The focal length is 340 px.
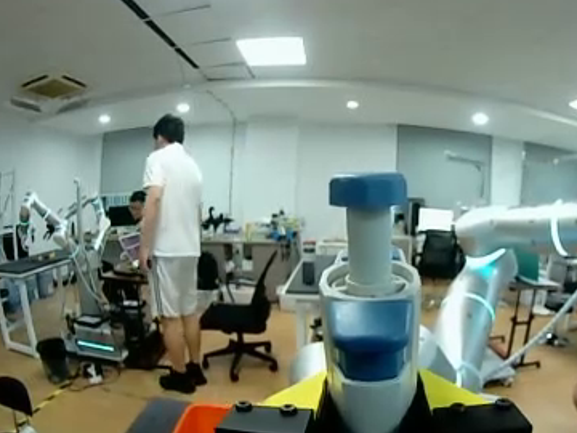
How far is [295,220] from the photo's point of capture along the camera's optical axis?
4.339 metres

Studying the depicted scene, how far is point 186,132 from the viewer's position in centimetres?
559.9

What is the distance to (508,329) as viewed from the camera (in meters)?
2.789

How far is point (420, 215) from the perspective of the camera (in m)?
4.997

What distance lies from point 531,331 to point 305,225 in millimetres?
3594

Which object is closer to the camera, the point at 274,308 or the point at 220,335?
the point at 220,335

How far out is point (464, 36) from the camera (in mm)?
2232

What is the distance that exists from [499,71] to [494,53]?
17.53 inches

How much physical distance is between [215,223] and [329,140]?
2.172m

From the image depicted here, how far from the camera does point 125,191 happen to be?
575.9 centimetres

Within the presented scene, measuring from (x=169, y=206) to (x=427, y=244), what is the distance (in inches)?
128.09

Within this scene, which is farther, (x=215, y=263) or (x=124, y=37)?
(x=215, y=263)

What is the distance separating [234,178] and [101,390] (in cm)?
402.8

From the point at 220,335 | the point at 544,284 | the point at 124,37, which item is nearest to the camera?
the point at 544,284

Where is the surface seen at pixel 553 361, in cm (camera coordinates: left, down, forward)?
(-218.0, 121.6, 202.6)

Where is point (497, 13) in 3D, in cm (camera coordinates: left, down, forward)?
(-133.9, -150.2, 175.6)

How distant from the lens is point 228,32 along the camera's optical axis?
8.472 ft

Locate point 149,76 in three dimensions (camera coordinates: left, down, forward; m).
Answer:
(1.654, -1.590, 3.442)

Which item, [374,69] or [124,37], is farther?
[374,69]

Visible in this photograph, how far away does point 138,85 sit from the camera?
12.218ft

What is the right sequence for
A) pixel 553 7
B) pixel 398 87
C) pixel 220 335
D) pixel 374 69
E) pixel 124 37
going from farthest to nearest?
pixel 398 87
pixel 374 69
pixel 220 335
pixel 124 37
pixel 553 7

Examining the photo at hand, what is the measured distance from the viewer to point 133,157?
5738 mm

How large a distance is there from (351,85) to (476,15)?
6.096ft
